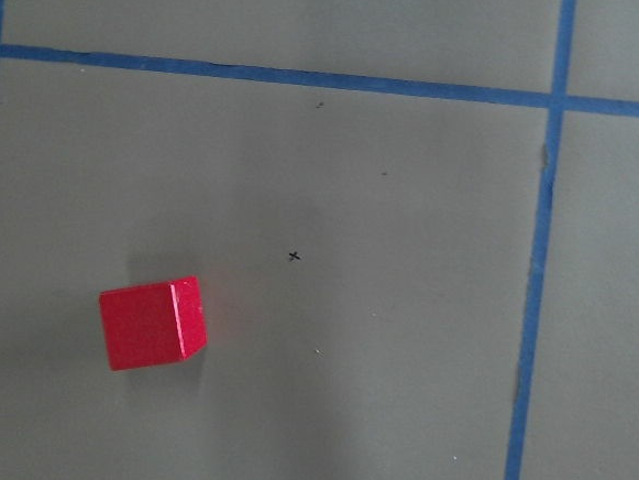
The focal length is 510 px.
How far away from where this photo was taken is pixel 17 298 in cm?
37.2

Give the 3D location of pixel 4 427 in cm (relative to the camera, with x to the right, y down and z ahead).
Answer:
(-23.3, 13.9, 37.3)

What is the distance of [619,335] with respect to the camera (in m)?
0.34

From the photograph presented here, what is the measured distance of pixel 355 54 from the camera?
353mm

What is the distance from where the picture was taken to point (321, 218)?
35.6 centimetres

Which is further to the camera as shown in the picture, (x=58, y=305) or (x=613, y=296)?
(x=58, y=305)

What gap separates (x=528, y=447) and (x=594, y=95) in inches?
9.58

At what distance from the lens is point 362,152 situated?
0.35m

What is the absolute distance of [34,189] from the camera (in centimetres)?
37.0

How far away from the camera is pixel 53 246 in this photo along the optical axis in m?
0.37

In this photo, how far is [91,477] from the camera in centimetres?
36.9

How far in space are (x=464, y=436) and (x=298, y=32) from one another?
303mm

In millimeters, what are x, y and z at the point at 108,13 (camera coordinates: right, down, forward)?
(-151, -162, 364)

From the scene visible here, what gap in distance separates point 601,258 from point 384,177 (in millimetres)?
156

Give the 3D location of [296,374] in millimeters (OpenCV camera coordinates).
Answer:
(-16, 95, 358)

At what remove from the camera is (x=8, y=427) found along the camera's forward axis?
0.37m

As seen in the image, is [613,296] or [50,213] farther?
[50,213]

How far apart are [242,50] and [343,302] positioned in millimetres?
191

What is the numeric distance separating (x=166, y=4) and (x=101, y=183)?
13.5cm

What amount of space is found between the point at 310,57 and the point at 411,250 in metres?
0.15
